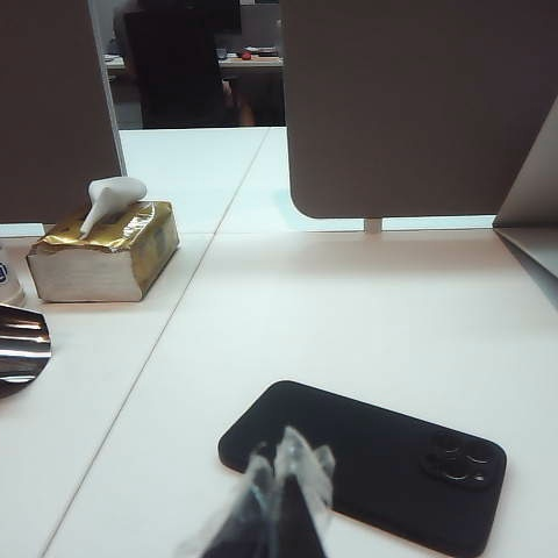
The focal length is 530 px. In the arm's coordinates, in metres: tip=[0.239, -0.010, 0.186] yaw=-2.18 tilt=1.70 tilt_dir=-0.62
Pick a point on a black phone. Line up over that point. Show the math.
Black phone: at (417, 479)
Where the gripper would land: below the picture
Error right in the picture ≈ 0.051 m
Error up in the picture ≈ 0.159 m
Picture right, in the arm's axes = (cos(yaw), sin(yaw)) = (cos(-2.18), sin(-2.18)) = (-0.572, -0.820)
Picture up, in the arm's axes = (-sin(yaw), cos(yaw)) = (0.820, -0.572)
Move = error right × picture right + error up × picture up = 0.051 × (-0.572, -0.820) + 0.159 × (0.820, -0.572) = (0.101, -0.133) m
Goal = tip + move = (0.239, -0.010) + (0.101, -0.133) = (0.340, -0.143) m
Distance to move = √(0.101² + (-0.133)²) = 0.167 m
Lined up already (within 0.02 m)? 0.167 ≥ 0.02, so no
